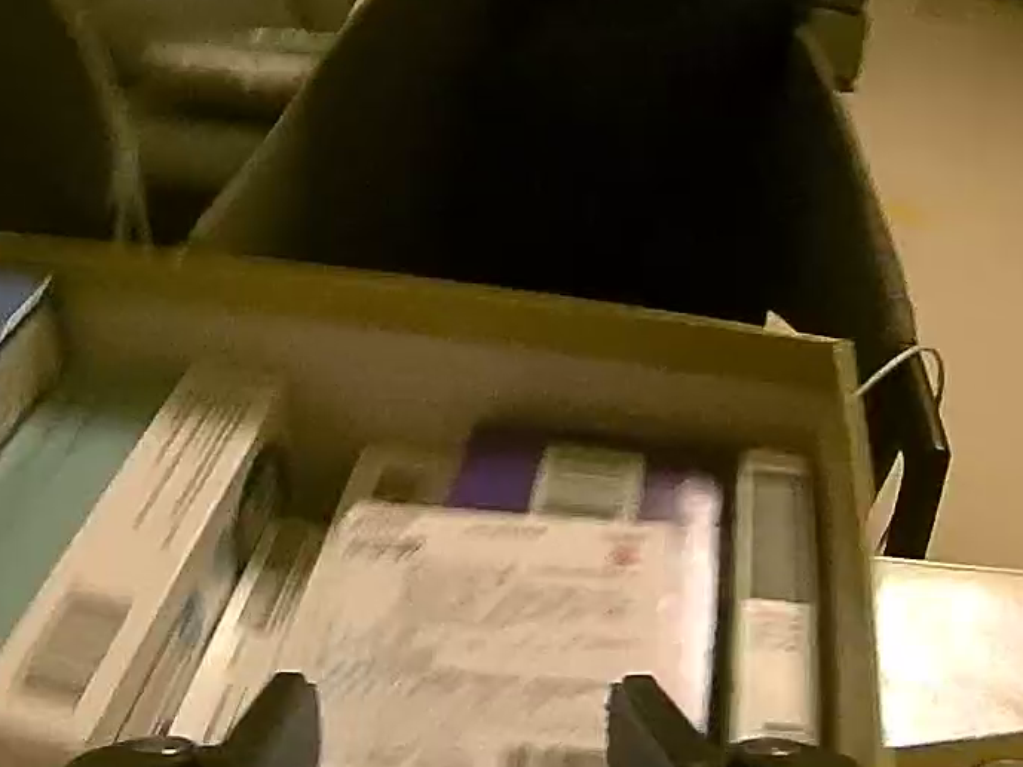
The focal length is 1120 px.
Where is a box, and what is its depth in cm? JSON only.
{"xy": [101, 653], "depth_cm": 21.4}
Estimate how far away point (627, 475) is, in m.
0.256
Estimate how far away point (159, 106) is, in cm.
112.6
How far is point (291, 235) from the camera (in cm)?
76.8
